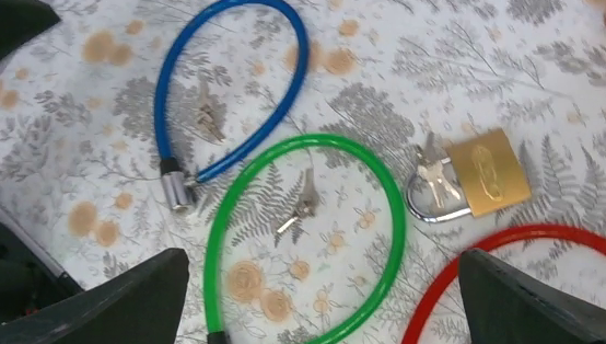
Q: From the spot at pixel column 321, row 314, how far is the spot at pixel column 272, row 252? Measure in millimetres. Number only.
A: 76
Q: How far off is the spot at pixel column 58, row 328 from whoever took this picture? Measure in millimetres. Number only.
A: 84
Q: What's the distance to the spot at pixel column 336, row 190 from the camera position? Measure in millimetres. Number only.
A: 449
